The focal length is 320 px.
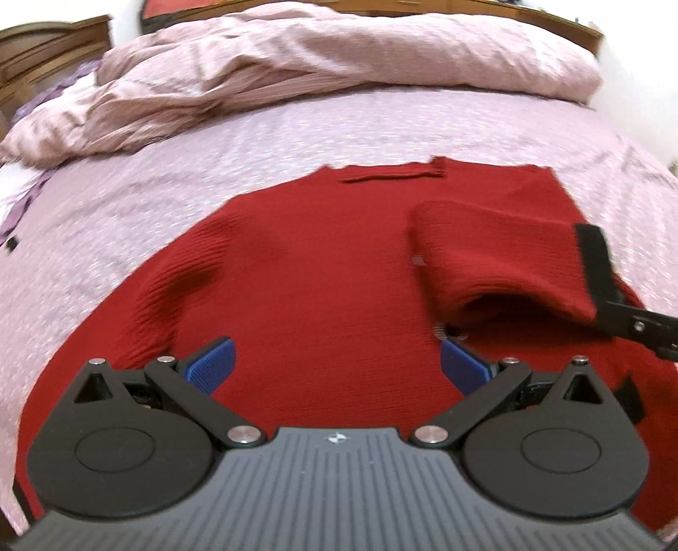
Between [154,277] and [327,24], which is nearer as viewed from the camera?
[154,277]

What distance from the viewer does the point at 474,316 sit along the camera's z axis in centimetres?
20.5

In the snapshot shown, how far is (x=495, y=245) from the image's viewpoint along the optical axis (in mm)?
236

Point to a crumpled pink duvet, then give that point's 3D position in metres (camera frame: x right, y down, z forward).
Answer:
(297, 68), at (-0.082, -0.386, 0.527)

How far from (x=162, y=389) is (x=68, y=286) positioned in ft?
1.124

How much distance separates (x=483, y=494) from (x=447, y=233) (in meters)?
0.229

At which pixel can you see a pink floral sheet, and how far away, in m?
(170,191), 0.386 m

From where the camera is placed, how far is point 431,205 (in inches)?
10.84

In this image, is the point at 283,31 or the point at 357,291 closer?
the point at 357,291

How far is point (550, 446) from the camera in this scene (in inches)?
1.89

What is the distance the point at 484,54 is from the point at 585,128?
284mm

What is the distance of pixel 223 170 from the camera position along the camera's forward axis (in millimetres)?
414

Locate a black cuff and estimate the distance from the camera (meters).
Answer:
(593, 259), 0.219 meters

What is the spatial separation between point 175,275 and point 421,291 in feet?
0.651

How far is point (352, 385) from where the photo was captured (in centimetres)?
19.7

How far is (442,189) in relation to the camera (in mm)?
337

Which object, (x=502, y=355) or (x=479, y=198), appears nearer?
(x=502, y=355)

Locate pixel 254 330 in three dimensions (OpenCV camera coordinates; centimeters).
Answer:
(-6.3, 4.8, 22.7)

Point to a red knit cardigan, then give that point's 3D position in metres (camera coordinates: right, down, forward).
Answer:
(314, 271), at (-0.021, 0.004, 0.264)

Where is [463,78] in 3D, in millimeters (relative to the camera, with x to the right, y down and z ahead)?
(279, -424, 584)

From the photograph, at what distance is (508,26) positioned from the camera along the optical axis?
0.604 m
